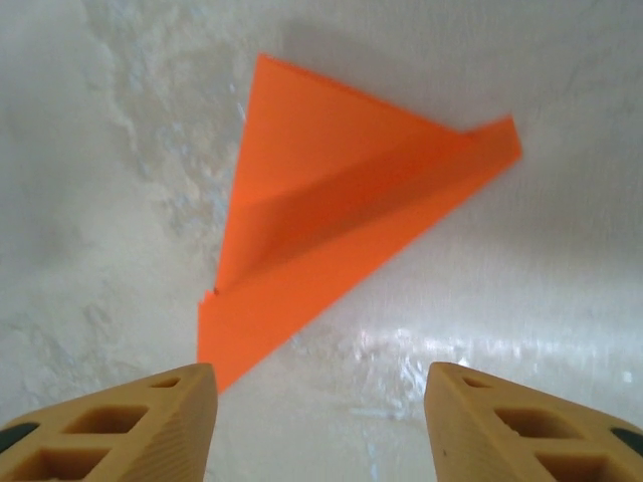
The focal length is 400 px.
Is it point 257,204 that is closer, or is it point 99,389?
point 257,204

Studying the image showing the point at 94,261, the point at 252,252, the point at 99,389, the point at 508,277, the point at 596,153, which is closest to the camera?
the point at 596,153

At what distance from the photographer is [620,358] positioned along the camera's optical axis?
113 millimetres

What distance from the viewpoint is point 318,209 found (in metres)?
0.148

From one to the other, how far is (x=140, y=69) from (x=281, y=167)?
0.274 ft

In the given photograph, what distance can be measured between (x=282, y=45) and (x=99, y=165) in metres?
0.130

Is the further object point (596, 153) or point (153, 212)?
point (153, 212)

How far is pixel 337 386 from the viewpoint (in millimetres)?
171

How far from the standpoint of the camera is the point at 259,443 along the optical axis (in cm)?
21.1

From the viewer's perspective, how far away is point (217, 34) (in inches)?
5.82

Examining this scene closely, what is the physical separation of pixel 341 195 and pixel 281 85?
44 mm

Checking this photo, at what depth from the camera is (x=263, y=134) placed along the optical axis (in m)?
0.151

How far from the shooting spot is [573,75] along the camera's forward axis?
99 millimetres

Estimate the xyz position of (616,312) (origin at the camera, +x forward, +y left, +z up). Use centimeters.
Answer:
(11.0, -8.3, -2.1)

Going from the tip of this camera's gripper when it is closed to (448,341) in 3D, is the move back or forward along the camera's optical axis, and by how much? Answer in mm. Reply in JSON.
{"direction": "forward", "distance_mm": 44}

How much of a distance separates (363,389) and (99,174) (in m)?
0.174

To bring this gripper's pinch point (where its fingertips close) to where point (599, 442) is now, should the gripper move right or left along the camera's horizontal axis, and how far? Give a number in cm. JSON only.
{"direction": "right", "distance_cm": 4.2}

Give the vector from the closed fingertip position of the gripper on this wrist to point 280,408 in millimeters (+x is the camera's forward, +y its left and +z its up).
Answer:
(100, 20, -49)

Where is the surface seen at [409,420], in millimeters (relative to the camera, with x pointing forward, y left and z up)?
(157, -36, -72)

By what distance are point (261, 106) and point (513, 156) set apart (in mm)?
88

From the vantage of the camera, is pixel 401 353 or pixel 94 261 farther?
pixel 94 261

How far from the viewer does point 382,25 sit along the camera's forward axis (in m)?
0.118

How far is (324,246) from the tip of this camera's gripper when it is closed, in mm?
66

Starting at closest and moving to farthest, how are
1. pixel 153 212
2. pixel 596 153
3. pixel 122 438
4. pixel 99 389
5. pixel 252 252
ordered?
pixel 122 438
pixel 596 153
pixel 252 252
pixel 153 212
pixel 99 389

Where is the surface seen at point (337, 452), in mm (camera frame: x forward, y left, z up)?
(183, -8, -100)

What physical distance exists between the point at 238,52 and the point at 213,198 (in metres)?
0.061

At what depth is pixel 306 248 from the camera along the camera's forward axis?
15.6 centimetres
